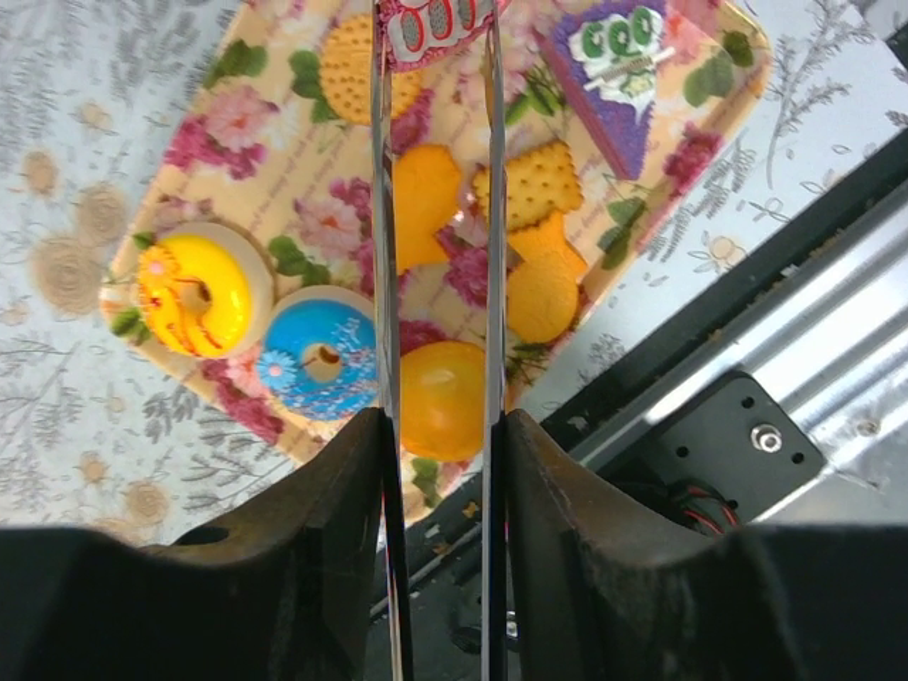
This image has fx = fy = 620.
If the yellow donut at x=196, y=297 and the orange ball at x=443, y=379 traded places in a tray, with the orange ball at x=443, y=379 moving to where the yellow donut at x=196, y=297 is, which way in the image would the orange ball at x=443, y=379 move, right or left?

Left

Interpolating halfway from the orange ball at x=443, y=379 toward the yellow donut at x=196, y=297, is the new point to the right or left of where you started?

Left

